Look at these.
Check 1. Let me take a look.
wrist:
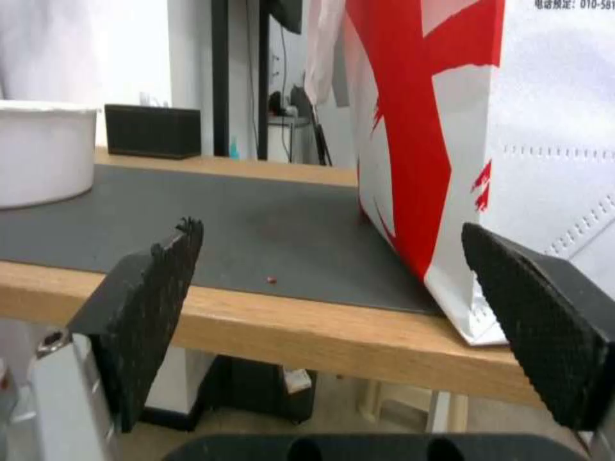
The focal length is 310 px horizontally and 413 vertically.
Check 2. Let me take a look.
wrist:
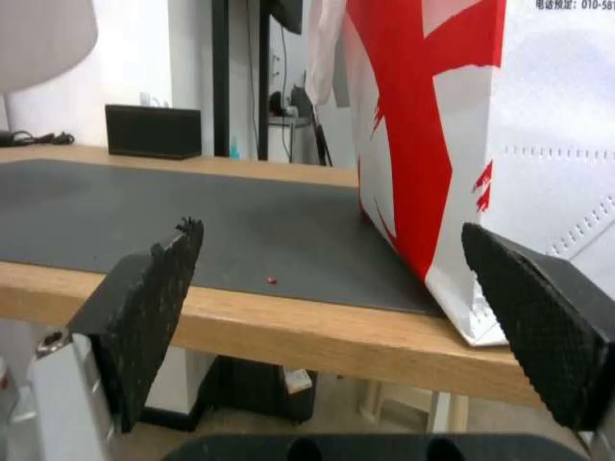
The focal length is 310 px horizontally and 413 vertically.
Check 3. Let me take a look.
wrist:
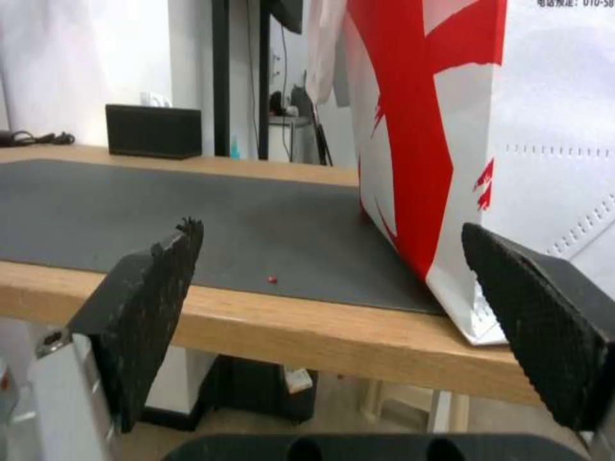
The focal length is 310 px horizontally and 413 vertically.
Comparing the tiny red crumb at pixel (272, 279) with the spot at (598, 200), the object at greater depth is the tiny red crumb at pixel (272, 279).
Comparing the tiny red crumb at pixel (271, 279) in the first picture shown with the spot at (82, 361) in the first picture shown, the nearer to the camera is the spot at (82, 361) in the first picture shown.
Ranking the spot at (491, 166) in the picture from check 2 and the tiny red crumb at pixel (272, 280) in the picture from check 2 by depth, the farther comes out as the tiny red crumb at pixel (272, 280) in the picture from check 2.
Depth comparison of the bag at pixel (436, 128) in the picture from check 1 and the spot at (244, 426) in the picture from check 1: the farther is the spot at (244, 426) in the picture from check 1.
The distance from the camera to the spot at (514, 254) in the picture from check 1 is 0.097 m.
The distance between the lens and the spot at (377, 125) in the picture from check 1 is 0.282 m.
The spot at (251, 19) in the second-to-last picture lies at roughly 1.446 m from the camera.
